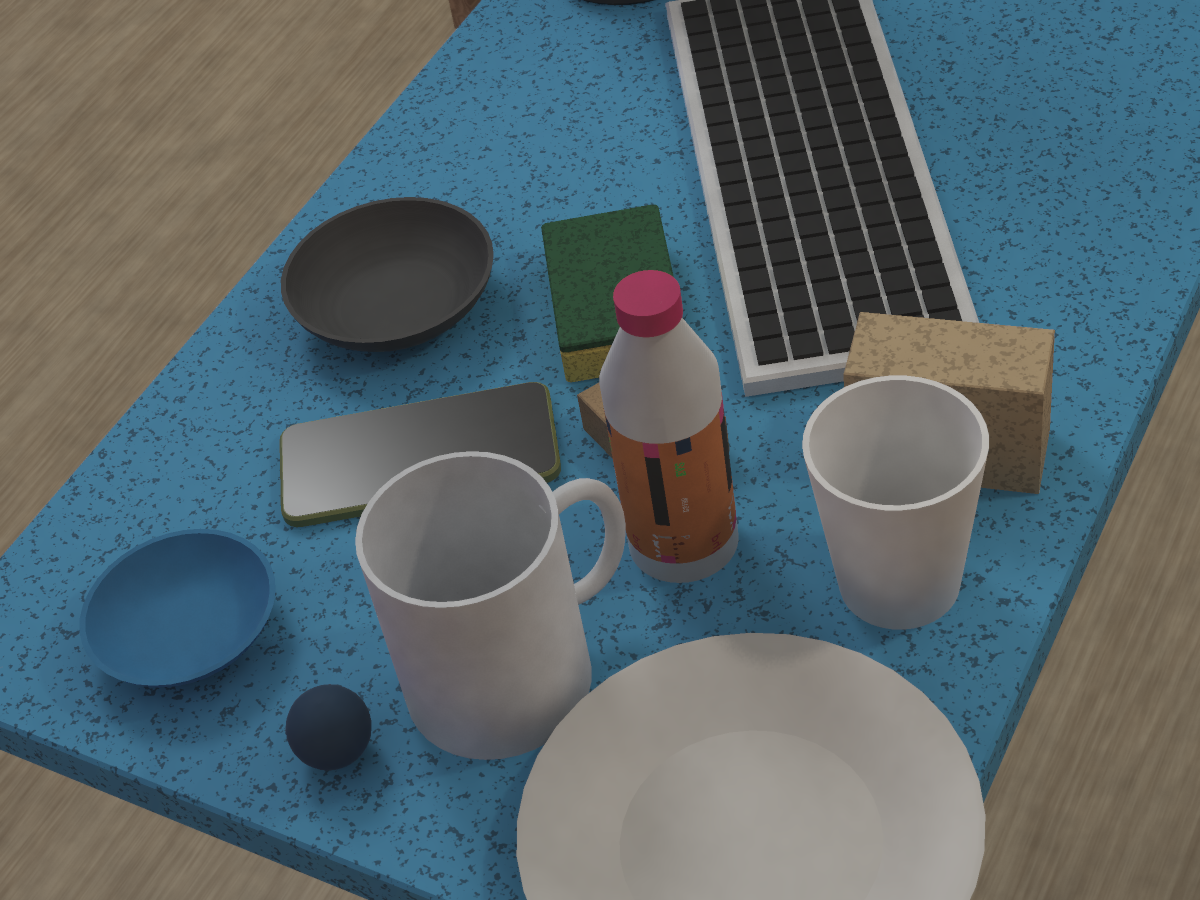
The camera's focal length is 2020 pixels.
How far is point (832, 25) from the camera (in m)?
1.274
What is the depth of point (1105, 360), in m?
1.069
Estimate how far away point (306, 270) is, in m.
1.171
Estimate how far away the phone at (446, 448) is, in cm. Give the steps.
Actual span: about 14.8 cm
Edge pixels: (280, 478), (555, 429)
Apparent span = sqrt((555 - 280)^2 + (478 - 429)^2) = 279 px
Depth = focal length * actual span / apparent span = 2020 * 14.8 / 279 = 107.2 cm
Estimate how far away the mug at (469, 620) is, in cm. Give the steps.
Actual span: about 14.2 cm
Edge pixels: (439, 747), (509, 458)
Apparent span = sqrt((509 - 439)^2 + (747 - 458)^2) = 297 px
Depth = focal length * actual span / apparent span = 2020 * 14.2 / 297 = 96.6 cm
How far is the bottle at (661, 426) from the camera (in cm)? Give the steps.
Actual span: about 5.4 cm
Edge pixels: (608, 433), (724, 419)
Apparent span = sqrt((724 - 608)^2 + (433 - 419)^2) = 117 px
Depth = focal length * actual span / apparent span = 2020 * 5.4 / 117 = 93.2 cm
